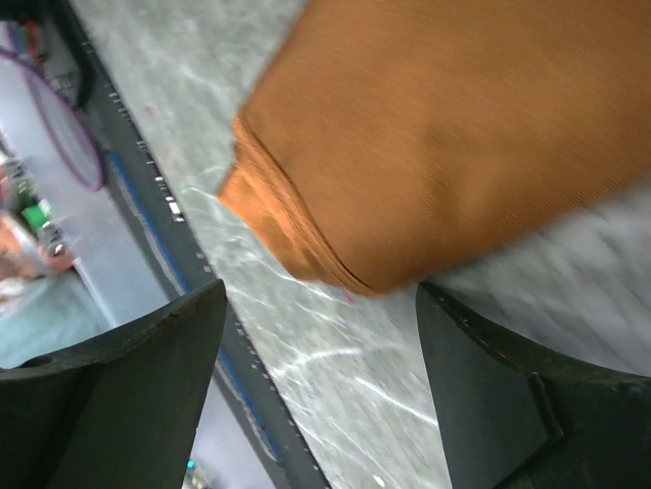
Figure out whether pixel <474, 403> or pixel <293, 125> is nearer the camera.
Looks like pixel <474, 403>.
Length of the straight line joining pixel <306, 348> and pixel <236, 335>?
roughly 8.9 cm
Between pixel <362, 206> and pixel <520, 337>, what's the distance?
Somewhere around 5.7 cm.
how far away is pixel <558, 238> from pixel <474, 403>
~5.1 cm
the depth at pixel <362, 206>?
It's roughly 12.3 cm from the lens.
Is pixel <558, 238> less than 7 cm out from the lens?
no
